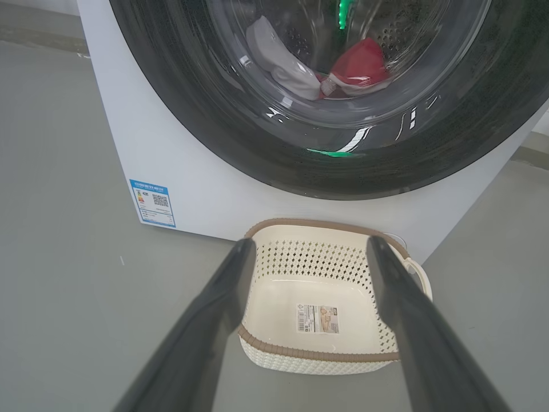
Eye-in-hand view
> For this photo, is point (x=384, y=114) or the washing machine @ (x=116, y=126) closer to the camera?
point (x=384, y=114)
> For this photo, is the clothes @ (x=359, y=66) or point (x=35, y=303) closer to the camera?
clothes @ (x=359, y=66)
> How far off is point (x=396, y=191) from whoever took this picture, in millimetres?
372
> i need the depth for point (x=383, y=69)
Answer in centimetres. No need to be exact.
38
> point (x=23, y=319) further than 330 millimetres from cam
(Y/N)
Y
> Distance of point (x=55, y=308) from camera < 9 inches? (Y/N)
N
